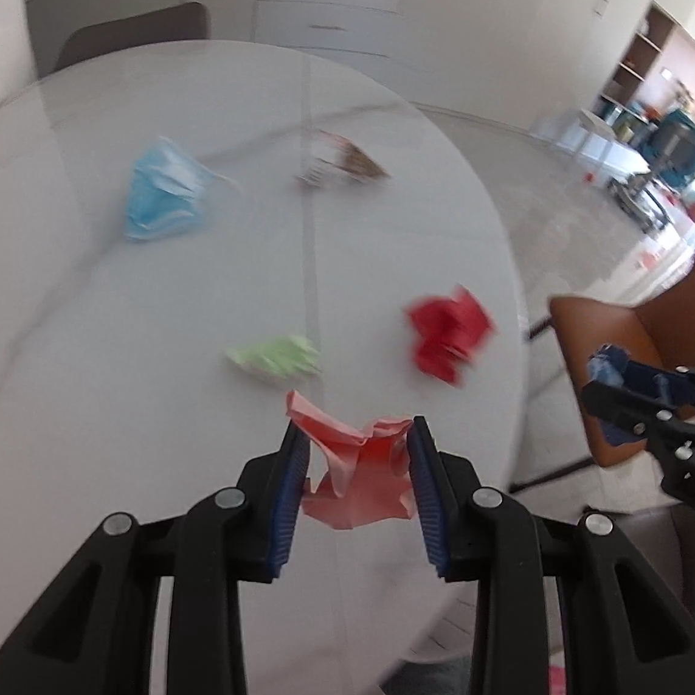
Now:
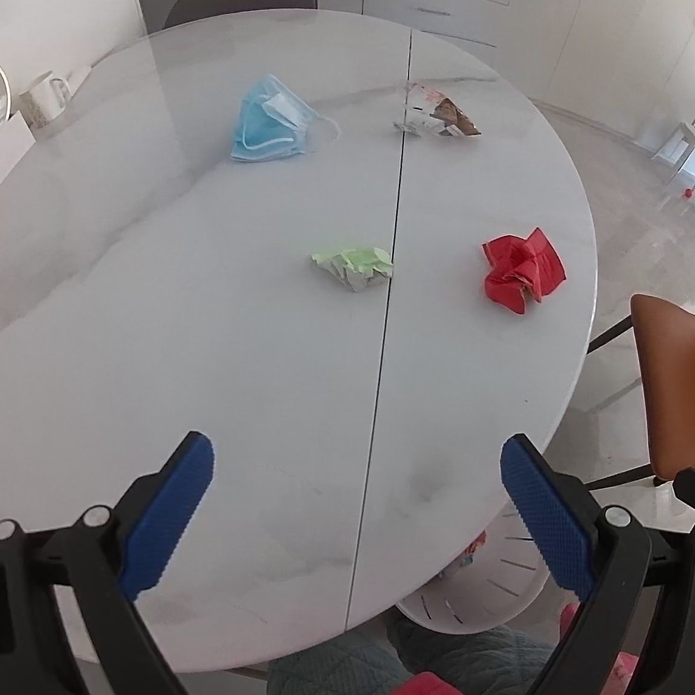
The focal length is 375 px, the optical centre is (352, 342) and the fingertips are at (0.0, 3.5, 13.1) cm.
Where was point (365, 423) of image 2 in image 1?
[318, 529]
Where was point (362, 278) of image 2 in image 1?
[287, 379]
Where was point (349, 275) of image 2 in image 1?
[273, 378]
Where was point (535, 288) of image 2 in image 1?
[467, 355]
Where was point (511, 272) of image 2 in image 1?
[440, 343]
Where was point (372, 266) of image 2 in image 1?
[295, 363]
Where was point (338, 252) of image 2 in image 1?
[257, 349]
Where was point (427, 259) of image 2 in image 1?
[351, 337]
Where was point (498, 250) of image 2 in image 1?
[426, 319]
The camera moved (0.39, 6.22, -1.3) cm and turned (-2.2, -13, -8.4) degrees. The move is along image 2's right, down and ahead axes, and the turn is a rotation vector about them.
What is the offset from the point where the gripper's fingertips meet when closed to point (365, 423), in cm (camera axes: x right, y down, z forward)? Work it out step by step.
Same point in image 1: (318, 529)
Lens distortion: too large to triangulate
Estimated depth ≈ 26.0 cm
Right of the camera = (x − centre x) × depth / focal length = (365 − 352) × 26.0 / 375 = 0.9 cm
Down from the camera = (y − centre y) × depth / focal length = (423 − 342) × 26.0 / 375 = 5.6 cm
Offset = (right, down, depth) − fingertips = (0.9, 5.6, 26.0) − (0.0, 3.5, 13.1) = (0.9, 2.1, 12.9) cm
Would the fingertips close on that exact spot? no
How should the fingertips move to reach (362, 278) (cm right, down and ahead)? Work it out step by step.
Same point in image 1: (287, 379)
Lens distortion: small
Corrected for the turn = (287, 379) rotated by (2.2, 13, 8.4) degrees = (369, 361)
Disparity in y = 361 − 278 = 83 px
Pixels from centre = 361 − 342 = 19 px
Depth = (focal length × move down − pixels from centre × move ahead) / disparity = (375 × 6.22 − 19 × (-1.3)) / 83 = (2332.5 − (-24.7)) / 83 = 2357.2 / 83 = 28.4 cm
Right of the camera = (x − centre x) × depth / focal length = (362 − 352) × 28.4 / 375 = 0.8 cm
Down from the camera = (y − centre y) × depth / focal length = (278 − 342) × 28.4 / 375 = -4.8 cm
Offset = (right, down, depth) − fingertips = (0.8, -4.8, 28.4) − (0.0, 3.5, 13.1) = (0.8, -8.3, 15.3) cm
Would the fingertips close on that exact spot? no
